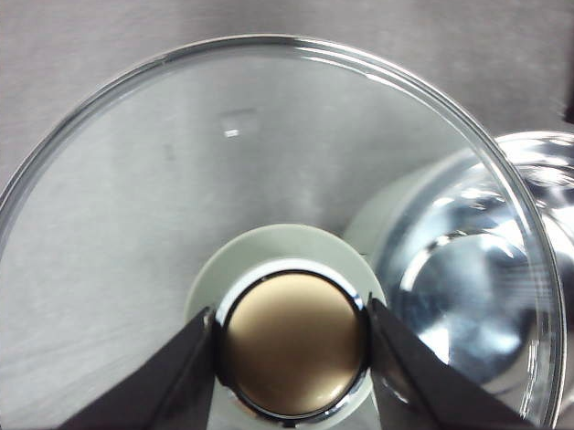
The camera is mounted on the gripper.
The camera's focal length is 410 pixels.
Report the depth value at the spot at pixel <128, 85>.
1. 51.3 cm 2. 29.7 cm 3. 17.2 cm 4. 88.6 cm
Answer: 3
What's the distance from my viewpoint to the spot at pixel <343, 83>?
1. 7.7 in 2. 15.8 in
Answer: 2
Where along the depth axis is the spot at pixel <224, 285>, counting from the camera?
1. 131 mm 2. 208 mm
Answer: 1
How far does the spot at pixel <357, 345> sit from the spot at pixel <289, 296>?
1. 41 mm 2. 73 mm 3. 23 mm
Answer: 3
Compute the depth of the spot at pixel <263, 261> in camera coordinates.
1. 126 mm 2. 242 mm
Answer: 1
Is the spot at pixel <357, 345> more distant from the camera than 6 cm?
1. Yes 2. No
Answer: 1
